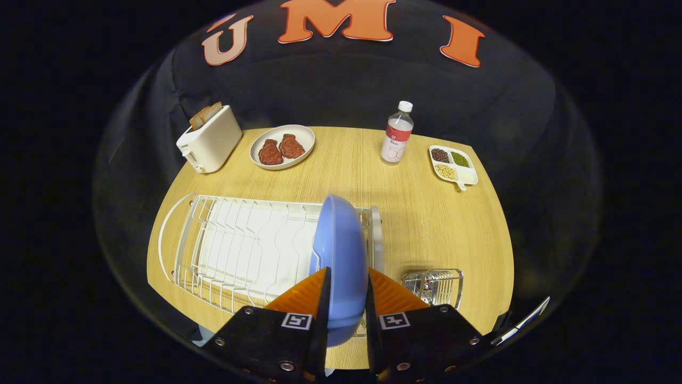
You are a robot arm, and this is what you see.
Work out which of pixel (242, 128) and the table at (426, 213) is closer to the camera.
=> the table at (426, 213)
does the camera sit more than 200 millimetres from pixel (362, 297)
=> no
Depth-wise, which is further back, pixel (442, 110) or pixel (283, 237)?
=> pixel (442, 110)
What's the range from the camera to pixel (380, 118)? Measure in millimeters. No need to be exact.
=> approximately 514 millimetres
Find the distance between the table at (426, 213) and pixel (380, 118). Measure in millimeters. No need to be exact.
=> approximately 382 millimetres
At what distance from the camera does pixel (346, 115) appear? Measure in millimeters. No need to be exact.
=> approximately 525 millimetres
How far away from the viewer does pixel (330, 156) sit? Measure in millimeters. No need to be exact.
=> approximately 445 millimetres
